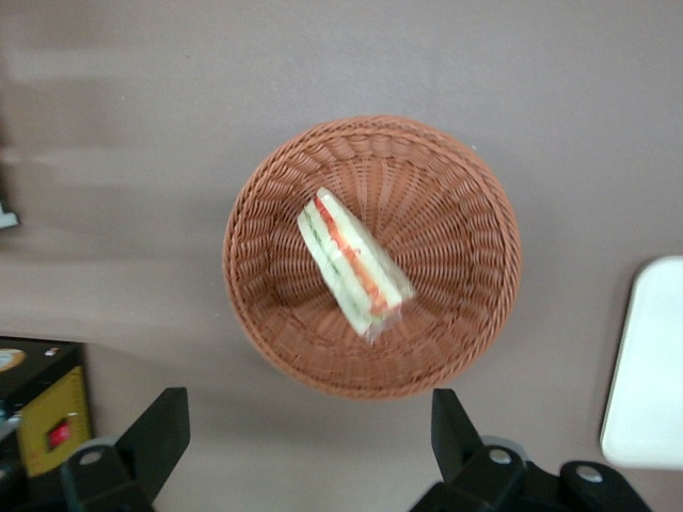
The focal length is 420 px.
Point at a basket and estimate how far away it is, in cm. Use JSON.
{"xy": [471, 203], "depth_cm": 40.8}
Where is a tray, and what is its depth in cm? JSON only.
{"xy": [646, 372], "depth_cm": 48.1}
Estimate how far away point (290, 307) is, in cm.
47.0
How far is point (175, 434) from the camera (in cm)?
13.7
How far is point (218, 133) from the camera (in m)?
0.433
